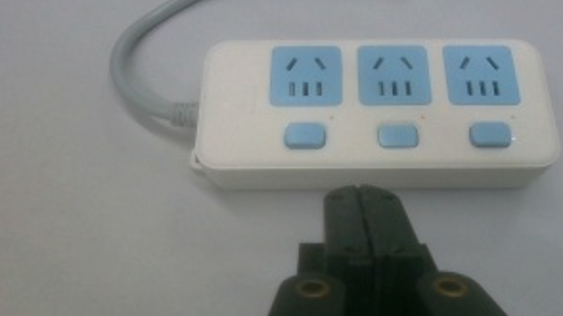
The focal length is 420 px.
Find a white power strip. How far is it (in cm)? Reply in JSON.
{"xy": [332, 113], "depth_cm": 19.2}
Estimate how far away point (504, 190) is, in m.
0.212
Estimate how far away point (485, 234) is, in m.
0.205
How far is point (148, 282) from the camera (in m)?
0.197
